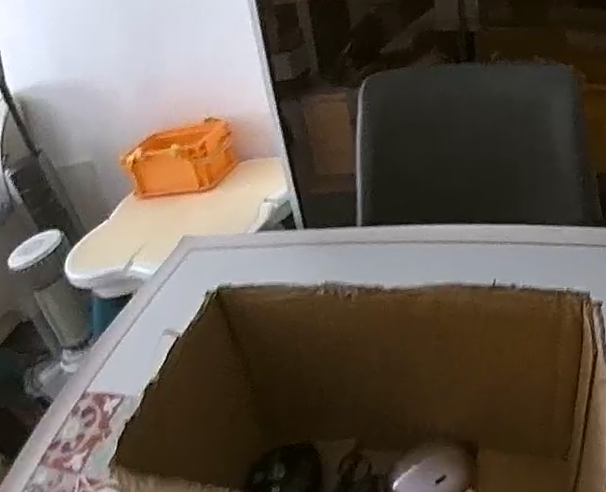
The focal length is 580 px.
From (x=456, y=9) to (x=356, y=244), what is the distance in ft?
2.332

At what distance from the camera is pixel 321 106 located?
53.56 inches

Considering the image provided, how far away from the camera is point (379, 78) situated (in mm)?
955

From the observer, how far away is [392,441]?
15.58 inches

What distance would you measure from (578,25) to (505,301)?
1053 millimetres

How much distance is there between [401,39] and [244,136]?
0.677 m

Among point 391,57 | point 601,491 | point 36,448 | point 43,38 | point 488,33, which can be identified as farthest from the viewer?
point 43,38

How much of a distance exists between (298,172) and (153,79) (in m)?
0.708

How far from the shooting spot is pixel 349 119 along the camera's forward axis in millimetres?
1361

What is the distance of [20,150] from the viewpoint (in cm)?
193.9

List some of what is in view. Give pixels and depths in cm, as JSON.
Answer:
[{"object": "mouse", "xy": [430, 472], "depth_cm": 34.7}]

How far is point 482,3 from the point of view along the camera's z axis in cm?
113.2

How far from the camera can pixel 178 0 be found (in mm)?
1617

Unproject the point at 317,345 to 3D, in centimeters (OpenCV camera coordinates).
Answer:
(0.9, 6.3, 36.8)

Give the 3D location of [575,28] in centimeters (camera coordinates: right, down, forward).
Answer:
(54.9, -50.1, 110.2)

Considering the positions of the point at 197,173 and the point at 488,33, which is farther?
the point at 197,173

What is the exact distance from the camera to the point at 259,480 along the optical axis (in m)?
0.378
